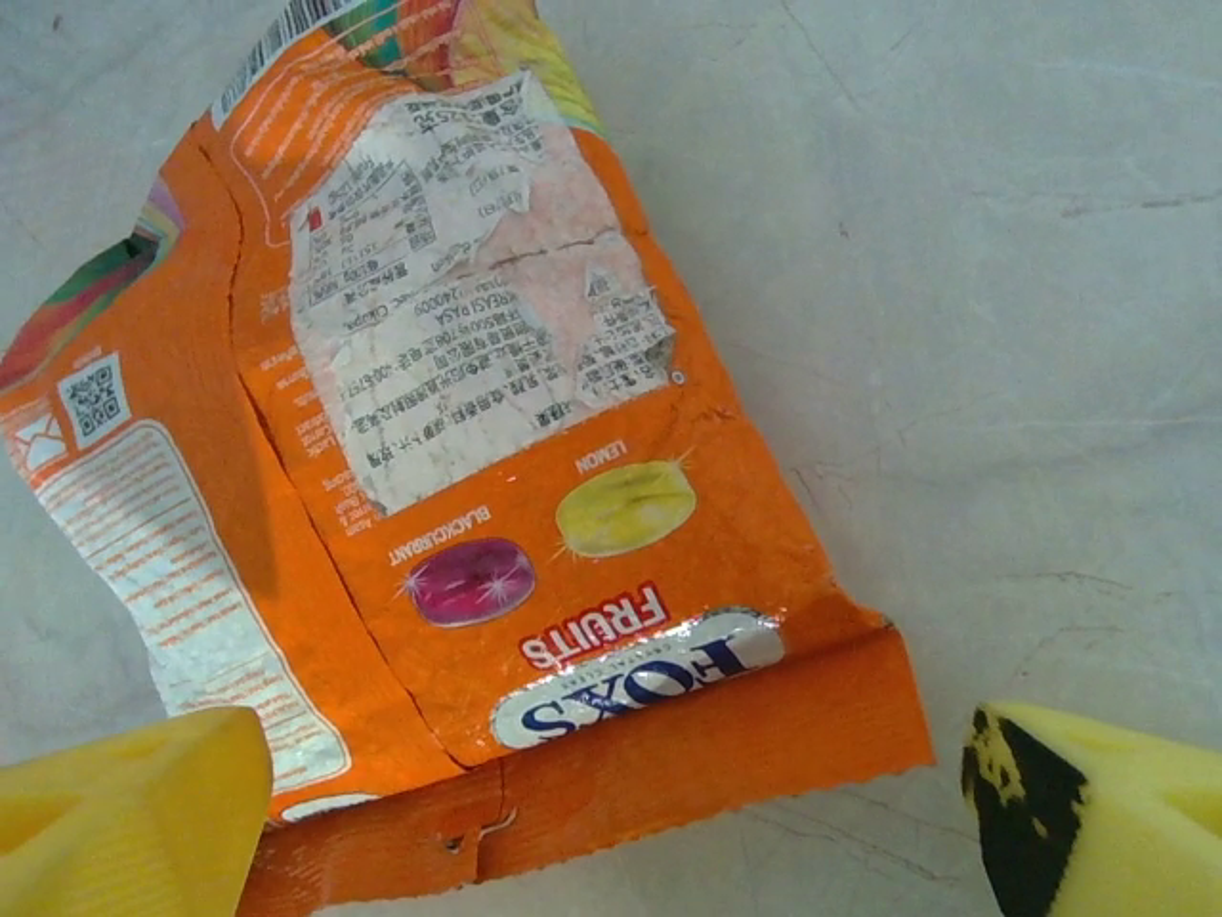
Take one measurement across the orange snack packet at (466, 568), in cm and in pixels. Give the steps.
True size ≈ 13.3 cm
Endpoints: (221, 99), (610, 842)
Size in pixels = √((610 − 221)² + (842 − 99)²) = 839 px
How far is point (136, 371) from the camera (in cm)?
11.2
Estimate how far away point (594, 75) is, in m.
0.16
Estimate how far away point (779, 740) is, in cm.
9.4
